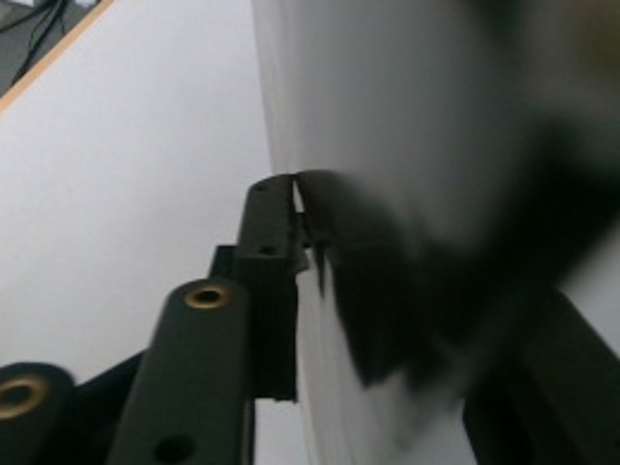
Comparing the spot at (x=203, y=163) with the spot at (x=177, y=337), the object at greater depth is the spot at (x=203, y=163).
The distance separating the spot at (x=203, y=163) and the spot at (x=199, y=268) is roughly 85 mm.
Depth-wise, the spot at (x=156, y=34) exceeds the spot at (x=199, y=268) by 128 mm.
